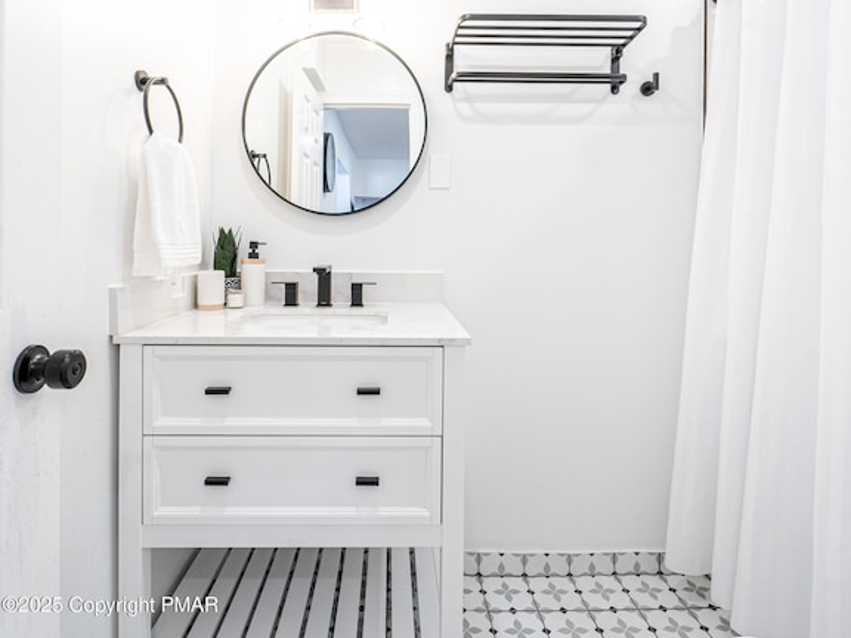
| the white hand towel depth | 1.80 m |
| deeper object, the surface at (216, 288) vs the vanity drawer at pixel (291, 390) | the surface at (216, 288) |
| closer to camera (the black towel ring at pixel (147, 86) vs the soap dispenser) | the black towel ring |
